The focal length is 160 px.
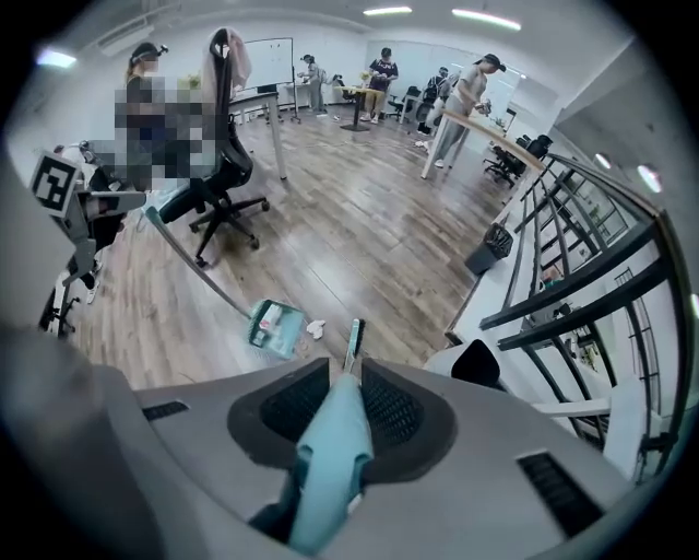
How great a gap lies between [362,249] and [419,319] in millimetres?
538

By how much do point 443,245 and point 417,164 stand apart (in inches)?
54.90

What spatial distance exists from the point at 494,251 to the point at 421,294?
0.543m

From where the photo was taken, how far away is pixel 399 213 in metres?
1.234

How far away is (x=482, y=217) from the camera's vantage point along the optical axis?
1381 millimetres

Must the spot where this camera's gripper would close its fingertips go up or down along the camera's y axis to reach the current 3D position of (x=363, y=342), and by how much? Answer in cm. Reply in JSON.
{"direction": "down", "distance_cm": 26.0}

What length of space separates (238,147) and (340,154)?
1.386m

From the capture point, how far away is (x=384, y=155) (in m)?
1.808

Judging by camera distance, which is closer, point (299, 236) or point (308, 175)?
point (299, 236)

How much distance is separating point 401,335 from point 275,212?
1.187 metres

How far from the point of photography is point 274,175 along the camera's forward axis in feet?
4.655

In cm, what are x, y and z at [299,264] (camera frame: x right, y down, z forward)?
(-28.1, -8.2, 94.6)

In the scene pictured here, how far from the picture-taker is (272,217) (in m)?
1.122

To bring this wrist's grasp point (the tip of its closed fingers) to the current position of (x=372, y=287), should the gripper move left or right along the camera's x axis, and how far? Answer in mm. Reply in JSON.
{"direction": "right", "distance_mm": 148}

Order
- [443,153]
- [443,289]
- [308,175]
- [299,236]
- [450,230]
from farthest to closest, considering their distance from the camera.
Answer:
1. [443,153]
2. [308,175]
3. [450,230]
4. [299,236]
5. [443,289]

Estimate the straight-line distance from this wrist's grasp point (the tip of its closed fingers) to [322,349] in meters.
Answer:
0.700

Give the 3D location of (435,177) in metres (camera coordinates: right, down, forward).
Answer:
(1.040, -1.193, 1.655)

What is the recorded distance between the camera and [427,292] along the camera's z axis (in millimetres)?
922

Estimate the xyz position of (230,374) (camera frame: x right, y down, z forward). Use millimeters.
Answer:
(-567, 469, 638)

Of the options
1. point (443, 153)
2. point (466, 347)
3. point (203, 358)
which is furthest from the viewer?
point (443, 153)

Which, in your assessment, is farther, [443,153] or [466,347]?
[443,153]

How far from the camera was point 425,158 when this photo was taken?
6.405ft

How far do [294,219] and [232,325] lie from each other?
0.799 m

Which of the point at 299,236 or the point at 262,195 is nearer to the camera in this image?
the point at 299,236

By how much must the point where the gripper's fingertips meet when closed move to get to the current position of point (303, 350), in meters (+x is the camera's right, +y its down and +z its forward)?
(-0.203, 0.288, 0.621)

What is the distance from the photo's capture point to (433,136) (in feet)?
9.066

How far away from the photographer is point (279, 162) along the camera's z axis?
1245 mm
